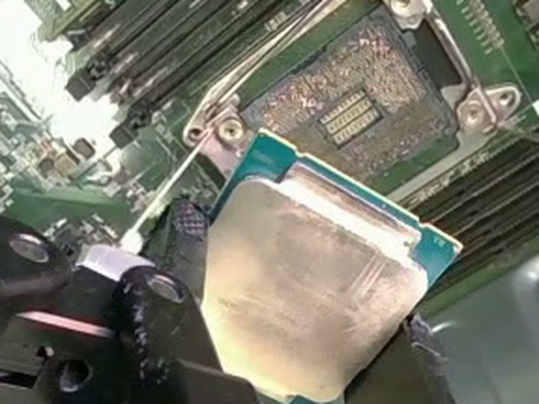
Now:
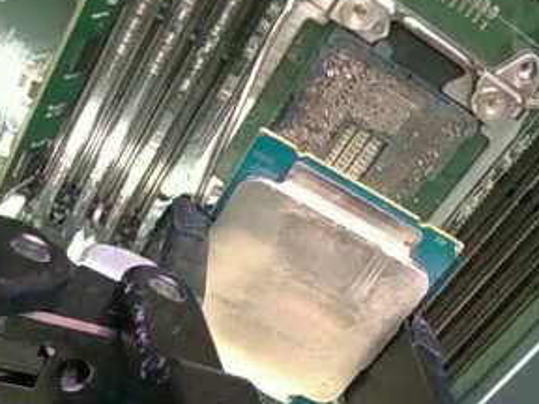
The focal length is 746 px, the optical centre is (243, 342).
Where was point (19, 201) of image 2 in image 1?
[67, 46]
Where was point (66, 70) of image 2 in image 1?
out of view
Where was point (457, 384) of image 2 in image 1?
hidden
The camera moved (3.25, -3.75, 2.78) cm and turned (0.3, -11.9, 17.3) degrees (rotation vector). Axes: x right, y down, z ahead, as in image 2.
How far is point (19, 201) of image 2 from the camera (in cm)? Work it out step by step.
In image 1: (67, 46)
Lens distortion: small
Corrected for the turn = (67, 46) rotated by (-0.3, 11.9, -17.3) degrees = (147, 102)
Shift in x = 147 - 19 = 128 px
Pixels from centre = 147 - 243 = -96 px
Depth = (focal length * move right - pixels from centre * move ahead) / shift = (746 * 3.25 - (-96) * 2.78) / 128 = (2424.5 - (-266.88)) / 128 = 2691.38 / 128 = 21.0 cm
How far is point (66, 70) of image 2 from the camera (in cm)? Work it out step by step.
In image 1: out of view, so can't triangulate
Estimated depth: about 18.5 cm
